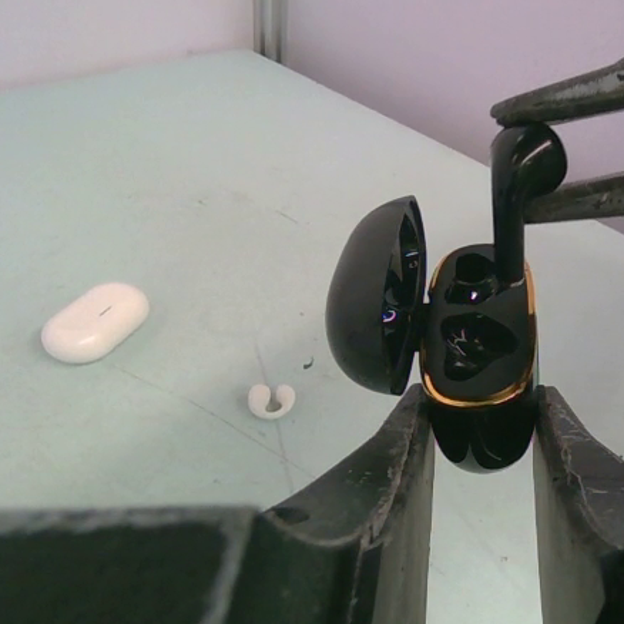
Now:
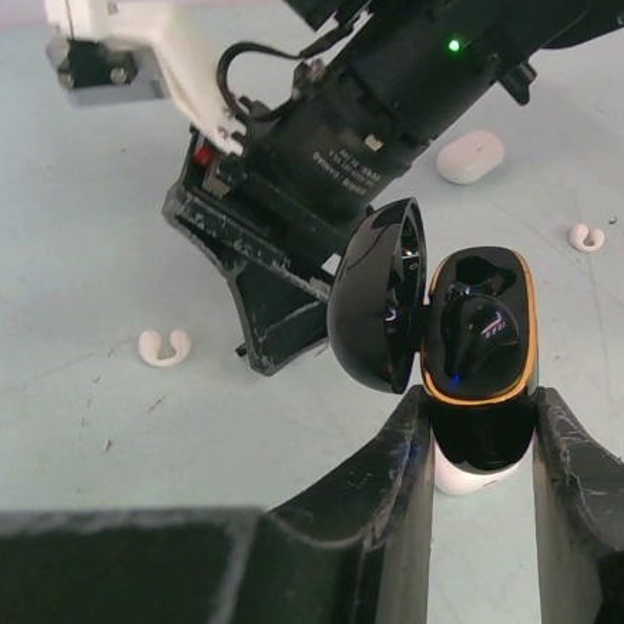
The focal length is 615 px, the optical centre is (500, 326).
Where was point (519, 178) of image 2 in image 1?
[175, 334]
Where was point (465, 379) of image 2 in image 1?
moved
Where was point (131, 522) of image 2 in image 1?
on the gripper
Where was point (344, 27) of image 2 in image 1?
moved
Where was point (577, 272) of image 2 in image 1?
[262, 453]
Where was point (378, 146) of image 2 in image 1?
moved
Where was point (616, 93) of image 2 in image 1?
[304, 192]
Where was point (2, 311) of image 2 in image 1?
out of view
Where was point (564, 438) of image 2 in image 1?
on the gripper
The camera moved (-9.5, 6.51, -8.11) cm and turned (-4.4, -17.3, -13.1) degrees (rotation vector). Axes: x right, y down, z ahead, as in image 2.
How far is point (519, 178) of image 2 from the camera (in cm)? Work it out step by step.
Same point in image 1: (175, 334)
Lens distortion: small
Without the rotation = (175, 334) rotated by (4.4, 17.3, 13.1) degrees = (394, 241)
Disparity in x = 394 - 519 = -125 px
Pixels from centre = 394 - 500 = -106 px
Depth = (focal length * move right - pixels from centre * move ahead) / disparity = (615 * (-9.5) - (-106) * (-8.11)) / (-125) = (-5842.5 - 859.66) / (-125) = -6702.16 / (-125) = 53.6 cm
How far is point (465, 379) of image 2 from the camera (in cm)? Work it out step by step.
Same point in image 1: it moved, so can't triangulate
Estimated depth ≈ 11.4 cm
